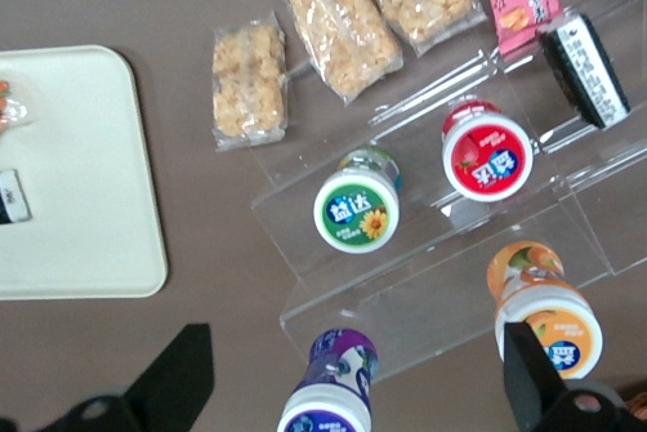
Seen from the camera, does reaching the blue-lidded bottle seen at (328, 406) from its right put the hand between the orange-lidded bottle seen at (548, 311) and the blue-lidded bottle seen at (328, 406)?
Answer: Yes
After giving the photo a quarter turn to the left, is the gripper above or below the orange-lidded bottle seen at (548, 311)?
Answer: Below
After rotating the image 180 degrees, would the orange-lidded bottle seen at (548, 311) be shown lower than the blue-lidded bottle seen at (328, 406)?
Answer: Yes
